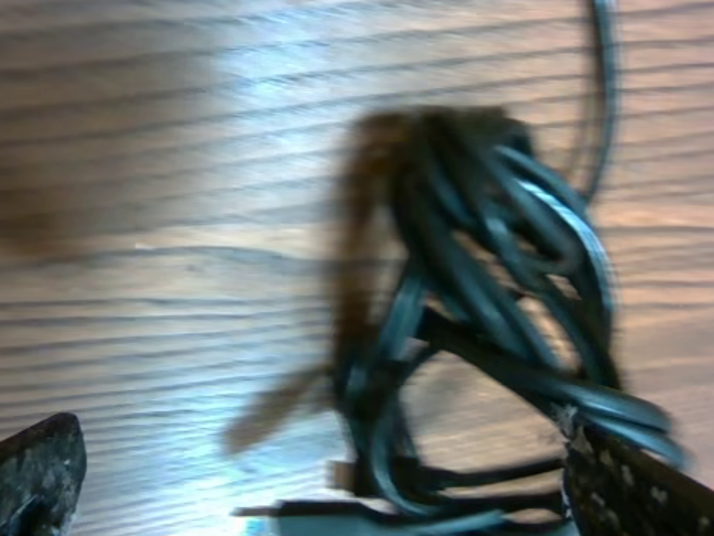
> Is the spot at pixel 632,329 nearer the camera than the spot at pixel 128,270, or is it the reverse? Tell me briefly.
The spot at pixel 128,270, I think.
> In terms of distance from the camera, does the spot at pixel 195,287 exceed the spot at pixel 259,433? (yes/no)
no
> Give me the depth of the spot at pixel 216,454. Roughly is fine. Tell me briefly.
Around 153 mm.
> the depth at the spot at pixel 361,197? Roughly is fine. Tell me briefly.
Around 142 mm.
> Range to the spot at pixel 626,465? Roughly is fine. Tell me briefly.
The spot at pixel 626,465 sits about 81 mm away.
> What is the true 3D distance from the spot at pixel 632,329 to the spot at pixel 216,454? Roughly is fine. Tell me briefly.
163 mm or so.
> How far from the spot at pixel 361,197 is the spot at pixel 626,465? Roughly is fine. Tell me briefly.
I'd say 91 mm.
